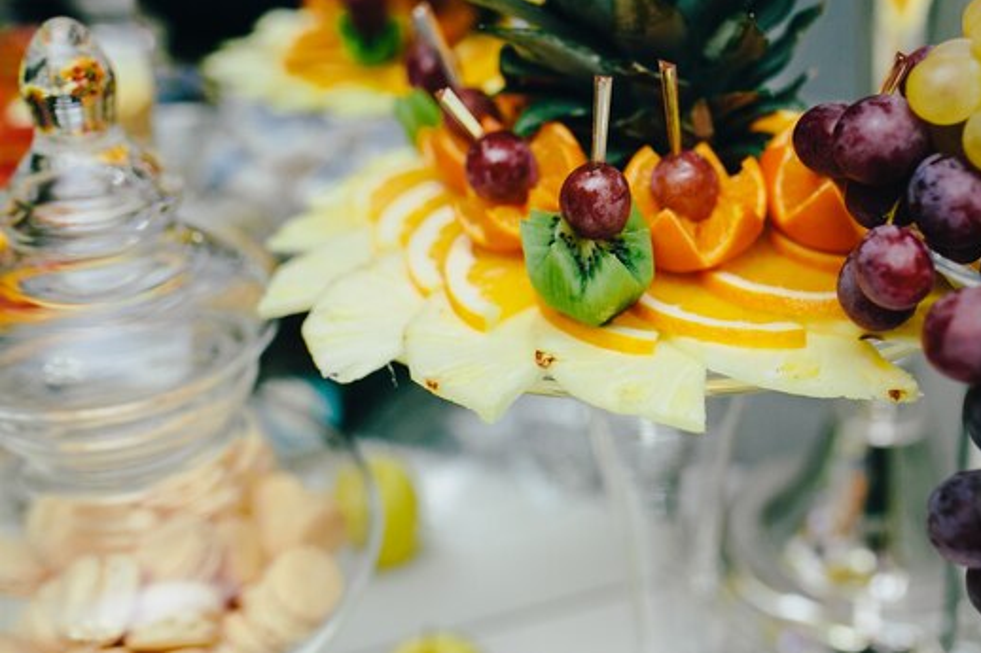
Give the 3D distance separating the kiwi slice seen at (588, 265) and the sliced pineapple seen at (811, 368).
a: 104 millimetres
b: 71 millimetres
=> b
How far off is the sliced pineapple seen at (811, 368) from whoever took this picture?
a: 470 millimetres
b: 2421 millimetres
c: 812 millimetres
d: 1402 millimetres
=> a
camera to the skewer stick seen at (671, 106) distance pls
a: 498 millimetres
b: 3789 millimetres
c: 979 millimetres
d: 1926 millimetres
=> a
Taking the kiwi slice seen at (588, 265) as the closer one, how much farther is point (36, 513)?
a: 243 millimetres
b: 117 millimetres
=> b
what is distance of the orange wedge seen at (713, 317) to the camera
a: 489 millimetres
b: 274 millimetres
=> a
